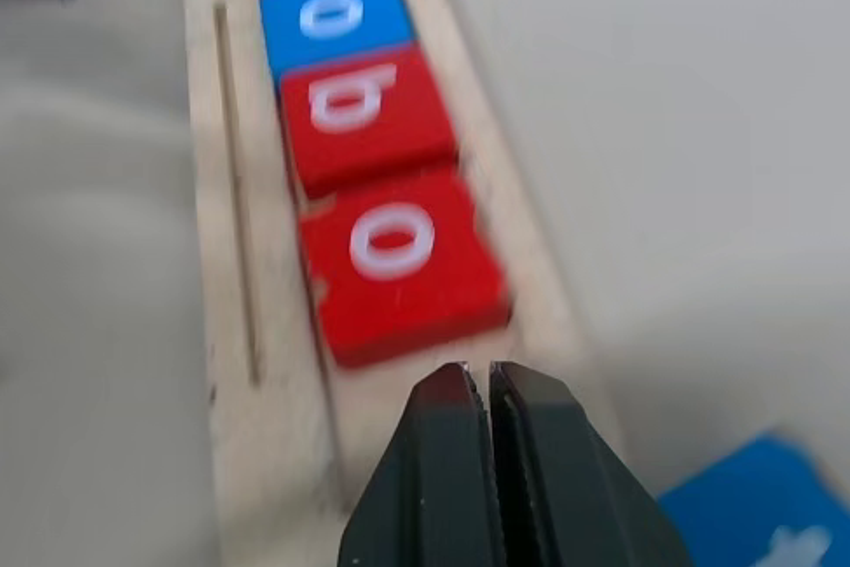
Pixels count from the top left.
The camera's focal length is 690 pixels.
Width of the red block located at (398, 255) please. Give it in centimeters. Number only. 2.6
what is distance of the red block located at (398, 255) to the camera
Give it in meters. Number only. 0.111
